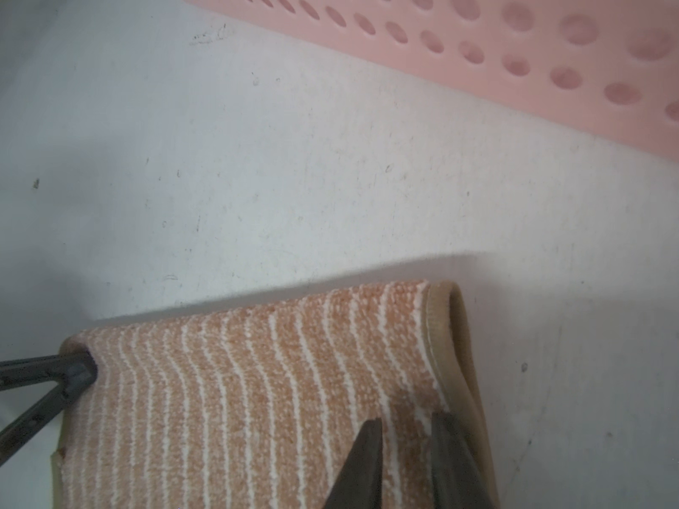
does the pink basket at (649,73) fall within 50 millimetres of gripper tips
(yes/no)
no
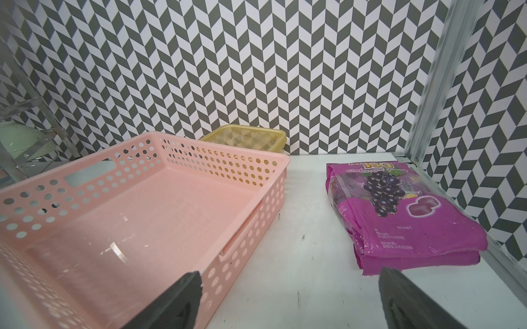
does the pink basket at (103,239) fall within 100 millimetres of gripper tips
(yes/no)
no
